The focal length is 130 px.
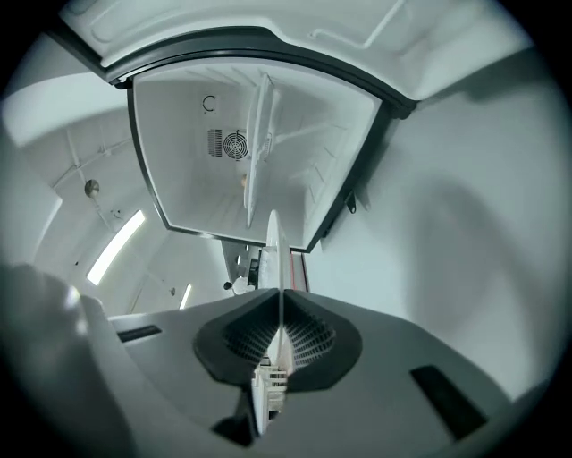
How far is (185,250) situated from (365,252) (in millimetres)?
4494

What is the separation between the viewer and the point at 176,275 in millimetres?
3128

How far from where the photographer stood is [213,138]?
1.160 ft

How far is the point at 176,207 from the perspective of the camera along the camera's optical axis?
0.339 metres

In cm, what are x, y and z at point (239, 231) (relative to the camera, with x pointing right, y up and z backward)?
(-12.7, -1.6, -37.5)

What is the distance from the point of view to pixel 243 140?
361mm

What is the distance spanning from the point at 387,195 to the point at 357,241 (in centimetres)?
10.6

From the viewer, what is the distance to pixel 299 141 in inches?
14.56

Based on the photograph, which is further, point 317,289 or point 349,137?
point 317,289

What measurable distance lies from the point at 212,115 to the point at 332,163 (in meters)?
0.371

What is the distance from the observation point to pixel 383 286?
0.171 metres

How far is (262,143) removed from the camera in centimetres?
28.1

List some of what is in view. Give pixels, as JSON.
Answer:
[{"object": "plate", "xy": [275, 254]}]

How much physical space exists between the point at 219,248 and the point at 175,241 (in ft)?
4.083

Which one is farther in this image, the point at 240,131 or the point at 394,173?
the point at 240,131

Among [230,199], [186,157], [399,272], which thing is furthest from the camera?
[230,199]

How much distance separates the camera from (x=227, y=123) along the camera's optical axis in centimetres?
32.7

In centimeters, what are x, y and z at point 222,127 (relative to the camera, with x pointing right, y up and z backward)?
(-18.5, 29.5, -33.3)
